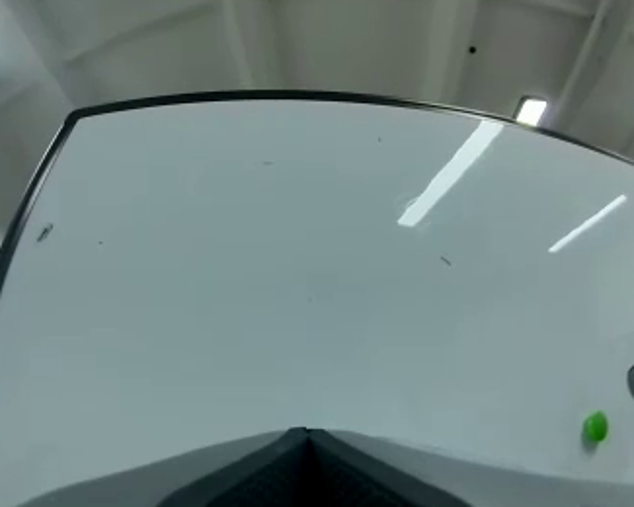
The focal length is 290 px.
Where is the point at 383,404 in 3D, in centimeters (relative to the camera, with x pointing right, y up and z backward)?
(4.7, -10.5, -18.7)

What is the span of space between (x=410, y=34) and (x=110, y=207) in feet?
9.503

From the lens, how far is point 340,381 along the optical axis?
19.4cm

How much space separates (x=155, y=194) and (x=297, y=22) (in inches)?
101.26

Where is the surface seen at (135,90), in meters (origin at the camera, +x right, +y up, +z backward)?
(-1.602, 1.504, -2.252)

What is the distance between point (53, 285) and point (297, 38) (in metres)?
2.704

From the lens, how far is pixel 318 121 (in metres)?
0.358

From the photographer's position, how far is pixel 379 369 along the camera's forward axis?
0.660 ft

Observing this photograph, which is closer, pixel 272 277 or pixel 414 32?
pixel 272 277

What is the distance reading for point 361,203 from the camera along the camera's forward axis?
28.7 centimetres

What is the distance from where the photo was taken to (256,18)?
6.449 feet

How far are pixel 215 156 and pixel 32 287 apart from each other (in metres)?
0.222

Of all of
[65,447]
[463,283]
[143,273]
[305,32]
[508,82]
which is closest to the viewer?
[65,447]

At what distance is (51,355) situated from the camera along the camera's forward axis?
0.568 feet

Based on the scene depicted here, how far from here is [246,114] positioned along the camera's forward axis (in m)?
0.352

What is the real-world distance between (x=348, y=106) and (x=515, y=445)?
0.422 m

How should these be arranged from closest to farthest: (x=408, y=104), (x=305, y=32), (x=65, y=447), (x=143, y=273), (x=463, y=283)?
(x=65, y=447)
(x=143, y=273)
(x=463, y=283)
(x=408, y=104)
(x=305, y=32)

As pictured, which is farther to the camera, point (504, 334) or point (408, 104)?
point (408, 104)

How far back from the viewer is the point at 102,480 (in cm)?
13.2

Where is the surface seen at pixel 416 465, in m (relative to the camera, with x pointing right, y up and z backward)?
(0.064, -0.132, -0.153)

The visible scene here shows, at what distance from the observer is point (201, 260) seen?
0.234 metres

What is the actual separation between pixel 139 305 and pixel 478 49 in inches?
127.74

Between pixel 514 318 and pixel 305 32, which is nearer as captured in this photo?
pixel 514 318
